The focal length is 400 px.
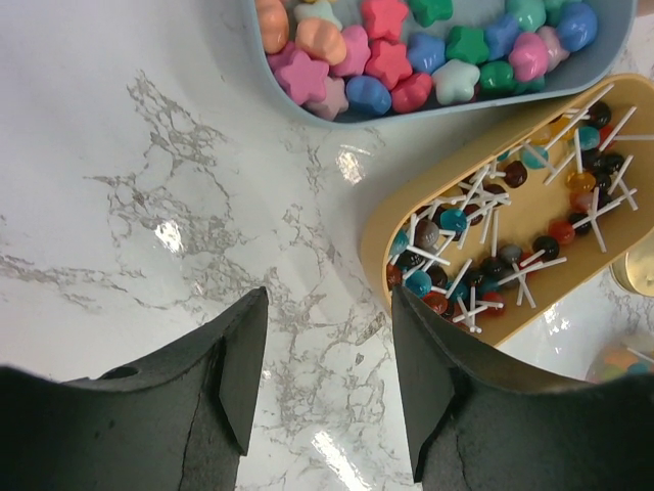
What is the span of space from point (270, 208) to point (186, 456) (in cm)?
16.0

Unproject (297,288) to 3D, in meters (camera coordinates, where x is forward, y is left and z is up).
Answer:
(0.234, 0.020, -0.024)

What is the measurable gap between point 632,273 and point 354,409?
22.5cm

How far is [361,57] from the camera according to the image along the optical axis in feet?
0.625

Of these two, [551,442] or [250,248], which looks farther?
[250,248]

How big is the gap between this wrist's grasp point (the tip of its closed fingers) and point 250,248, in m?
0.085

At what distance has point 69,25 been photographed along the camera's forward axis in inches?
6.81

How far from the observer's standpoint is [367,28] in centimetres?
19.4

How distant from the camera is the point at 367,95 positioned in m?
0.192

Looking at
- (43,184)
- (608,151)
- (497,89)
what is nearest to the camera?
(43,184)

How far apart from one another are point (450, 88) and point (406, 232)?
0.075 meters

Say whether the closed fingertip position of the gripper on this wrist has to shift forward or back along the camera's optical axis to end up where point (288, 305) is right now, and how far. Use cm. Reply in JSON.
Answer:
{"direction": "forward", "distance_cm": 8.6}

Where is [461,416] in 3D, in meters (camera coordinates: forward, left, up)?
(0.068, -0.022, -0.029)

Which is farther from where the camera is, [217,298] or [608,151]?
[608,151]

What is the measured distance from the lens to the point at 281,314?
0.774 ft

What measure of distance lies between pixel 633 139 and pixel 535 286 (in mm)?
102

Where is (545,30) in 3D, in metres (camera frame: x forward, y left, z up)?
(0.217, -0.116, 0.118)

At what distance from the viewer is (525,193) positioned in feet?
0.831

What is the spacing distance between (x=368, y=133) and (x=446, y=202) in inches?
2.28

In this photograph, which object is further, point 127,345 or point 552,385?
point 127,345

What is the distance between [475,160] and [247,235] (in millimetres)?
125

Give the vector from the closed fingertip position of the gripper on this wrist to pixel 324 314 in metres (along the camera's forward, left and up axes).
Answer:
(0.094, 0.003, -0.022)

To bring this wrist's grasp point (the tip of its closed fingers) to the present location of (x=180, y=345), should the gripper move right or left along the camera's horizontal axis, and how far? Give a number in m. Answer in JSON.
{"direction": "left", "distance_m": 0.033}

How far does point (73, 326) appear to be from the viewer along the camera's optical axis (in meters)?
0.206

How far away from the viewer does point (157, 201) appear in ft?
0.660

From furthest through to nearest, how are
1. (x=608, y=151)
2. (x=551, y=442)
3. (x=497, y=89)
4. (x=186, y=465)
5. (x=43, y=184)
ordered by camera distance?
(x=608, y=151) → (x=497, y=89) → (x=43, y=184) → (x=186, y=465) → (x=551, y=442)

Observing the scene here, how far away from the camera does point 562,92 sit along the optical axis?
0.652 feet
